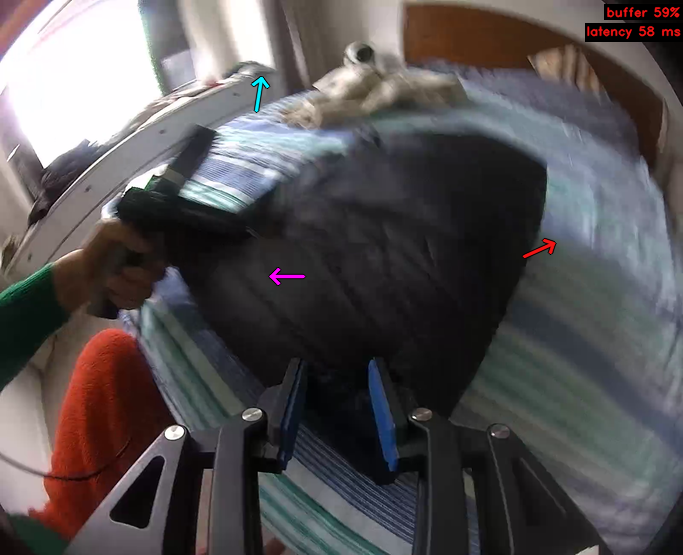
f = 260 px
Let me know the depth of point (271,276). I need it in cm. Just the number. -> 19.1
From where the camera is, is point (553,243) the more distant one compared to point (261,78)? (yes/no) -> No
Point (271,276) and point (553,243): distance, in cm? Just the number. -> 33.9
